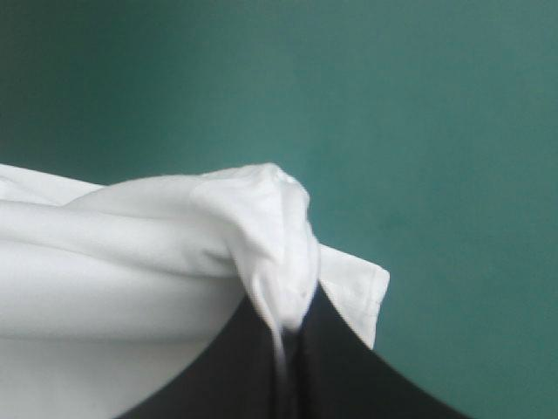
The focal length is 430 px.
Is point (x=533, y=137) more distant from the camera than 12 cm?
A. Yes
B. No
A
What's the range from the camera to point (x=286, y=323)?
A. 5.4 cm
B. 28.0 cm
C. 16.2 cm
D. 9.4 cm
D
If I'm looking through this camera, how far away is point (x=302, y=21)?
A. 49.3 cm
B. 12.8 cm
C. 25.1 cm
C
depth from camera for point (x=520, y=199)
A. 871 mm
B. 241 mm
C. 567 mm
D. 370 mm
B
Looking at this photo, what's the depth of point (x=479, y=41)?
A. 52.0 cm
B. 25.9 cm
B
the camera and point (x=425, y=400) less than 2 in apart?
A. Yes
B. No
B
